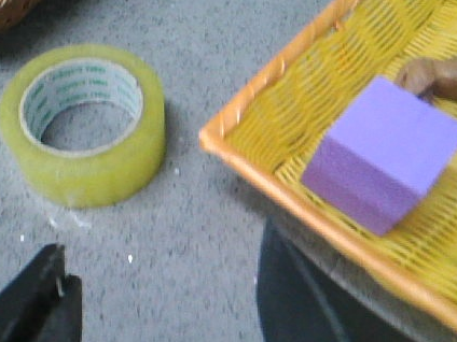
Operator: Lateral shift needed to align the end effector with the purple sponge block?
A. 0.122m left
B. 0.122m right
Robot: B
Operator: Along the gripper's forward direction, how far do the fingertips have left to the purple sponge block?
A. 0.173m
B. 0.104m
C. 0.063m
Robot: A
